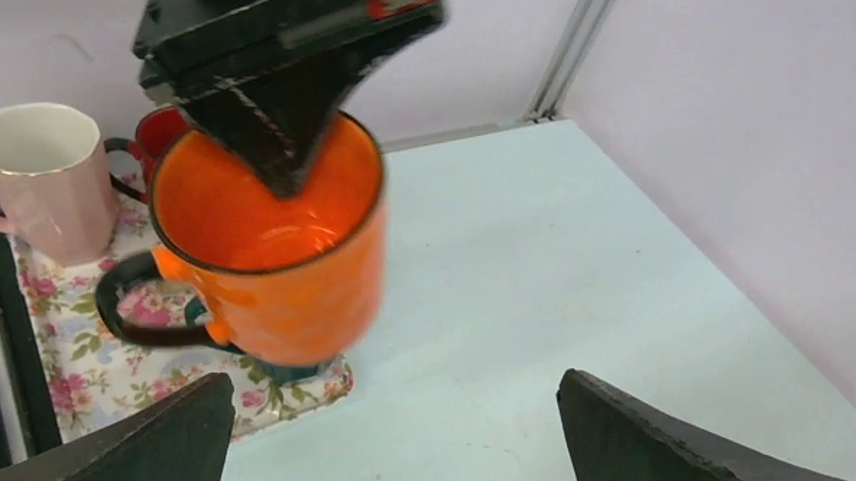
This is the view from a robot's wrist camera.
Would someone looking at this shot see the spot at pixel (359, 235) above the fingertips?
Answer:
Yep.
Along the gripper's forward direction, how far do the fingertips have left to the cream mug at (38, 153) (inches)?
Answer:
I'd say 11.8 in.
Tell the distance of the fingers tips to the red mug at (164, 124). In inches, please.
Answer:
About 17.6 in from the red mug at (164, 124).
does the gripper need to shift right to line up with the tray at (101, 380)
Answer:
Nope
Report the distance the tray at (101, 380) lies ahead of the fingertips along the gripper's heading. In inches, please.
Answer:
Roughly 6.0 in ahead of the tips.
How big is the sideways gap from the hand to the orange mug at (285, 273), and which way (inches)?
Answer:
My estimate is 1.5 in to the left.
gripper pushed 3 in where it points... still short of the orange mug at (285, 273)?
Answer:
Nope
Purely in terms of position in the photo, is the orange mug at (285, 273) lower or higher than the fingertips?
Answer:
The orange mug at (285, 273) is higher in the photo.
